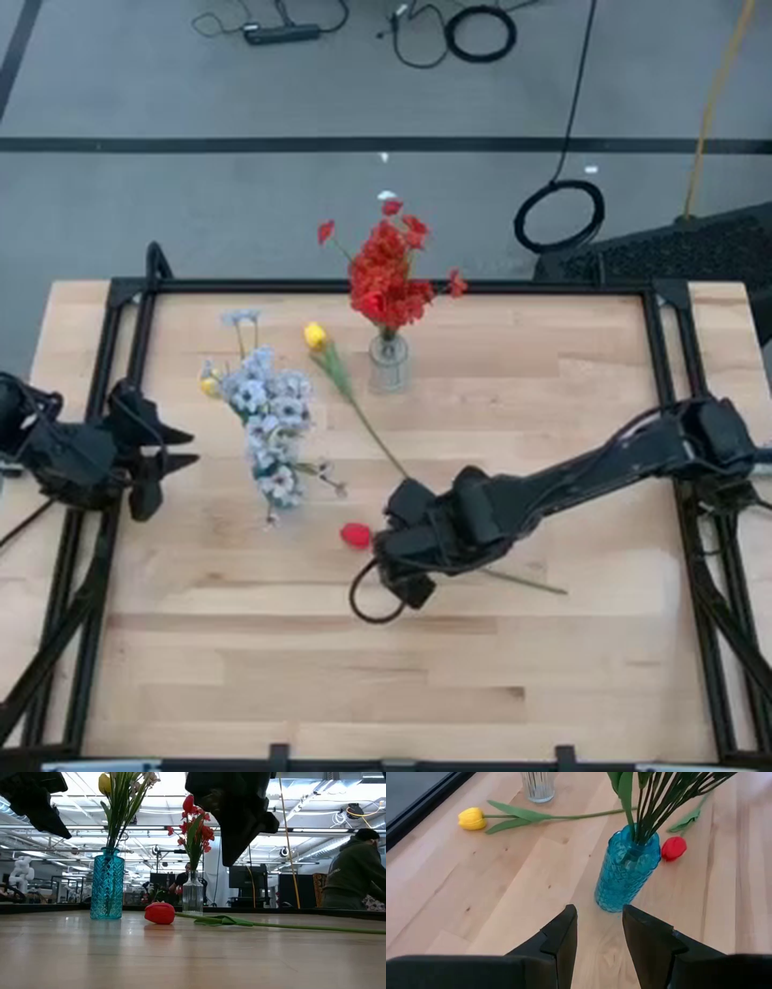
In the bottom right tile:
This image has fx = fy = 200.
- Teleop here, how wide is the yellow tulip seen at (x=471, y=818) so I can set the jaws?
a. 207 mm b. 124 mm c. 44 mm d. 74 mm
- c
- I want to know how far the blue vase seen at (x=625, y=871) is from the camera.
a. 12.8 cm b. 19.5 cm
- b
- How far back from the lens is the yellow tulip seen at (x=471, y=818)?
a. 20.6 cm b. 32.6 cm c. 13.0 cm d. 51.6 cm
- b
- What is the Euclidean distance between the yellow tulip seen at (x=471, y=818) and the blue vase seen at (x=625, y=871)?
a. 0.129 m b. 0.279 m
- b
